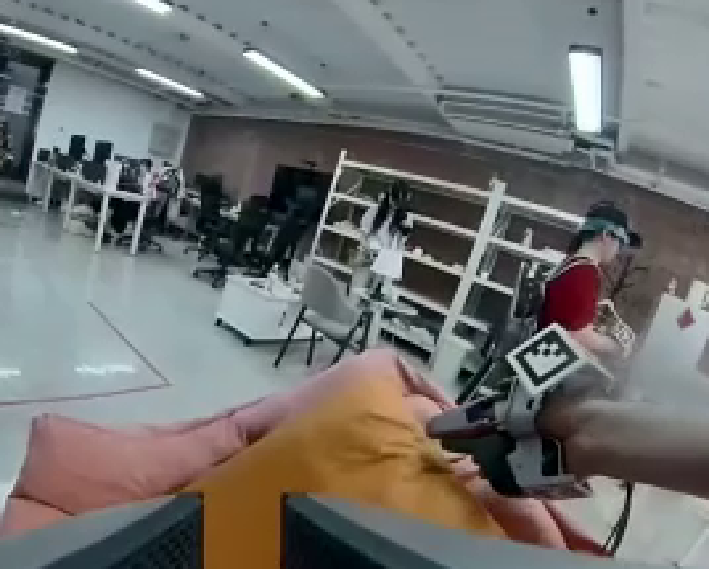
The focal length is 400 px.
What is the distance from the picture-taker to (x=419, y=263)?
458.6 cm

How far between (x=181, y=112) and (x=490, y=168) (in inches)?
166.90

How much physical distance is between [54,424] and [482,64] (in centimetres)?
405.5

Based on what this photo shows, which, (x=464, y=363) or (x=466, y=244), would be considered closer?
(x=464, y=363)

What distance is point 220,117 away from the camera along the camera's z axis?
5.568 metres

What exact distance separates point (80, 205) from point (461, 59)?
470.6 cm

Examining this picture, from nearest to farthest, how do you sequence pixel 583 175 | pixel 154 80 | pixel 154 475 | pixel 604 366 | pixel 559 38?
1. pixel 604 366
2. pixel 154 475
3. pixel 559 38
4. pixel 583 175
5. pixel 154 80

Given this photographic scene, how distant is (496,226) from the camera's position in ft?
13.984

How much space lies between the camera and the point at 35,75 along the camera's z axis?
3.876 meters

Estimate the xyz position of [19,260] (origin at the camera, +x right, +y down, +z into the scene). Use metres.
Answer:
(-2.837, -0.246, 2.651)

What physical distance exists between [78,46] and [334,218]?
4.144m

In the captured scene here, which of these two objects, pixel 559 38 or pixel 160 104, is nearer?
pixel 559 38

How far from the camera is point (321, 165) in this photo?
207.40 inches

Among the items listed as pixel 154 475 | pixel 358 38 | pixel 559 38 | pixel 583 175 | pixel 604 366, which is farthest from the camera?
pixel 583 175

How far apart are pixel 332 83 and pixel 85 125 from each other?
333.4 centimetres

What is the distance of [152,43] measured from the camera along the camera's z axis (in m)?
4.447

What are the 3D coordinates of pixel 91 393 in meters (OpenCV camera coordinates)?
(-1.209, 0.516, 1.551)

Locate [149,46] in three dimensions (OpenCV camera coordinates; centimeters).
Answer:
(-261.6, -336.1, 454.8)

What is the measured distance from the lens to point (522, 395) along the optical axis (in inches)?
15.49

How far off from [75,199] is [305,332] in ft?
12.013

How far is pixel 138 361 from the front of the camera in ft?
6.639

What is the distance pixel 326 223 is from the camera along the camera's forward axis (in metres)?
5.039

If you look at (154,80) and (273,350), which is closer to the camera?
(273,350)
